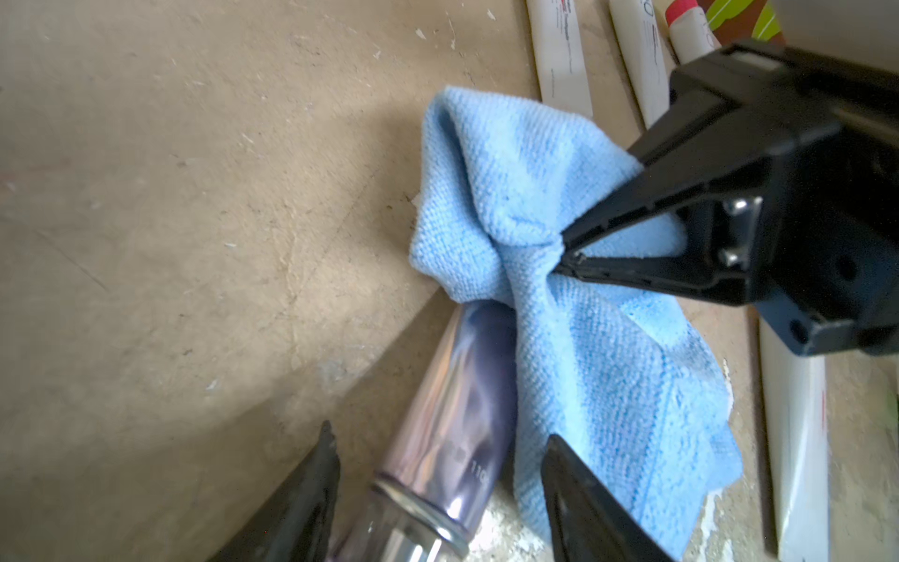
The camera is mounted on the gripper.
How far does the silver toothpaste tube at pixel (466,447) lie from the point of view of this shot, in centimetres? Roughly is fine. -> around 9 cm
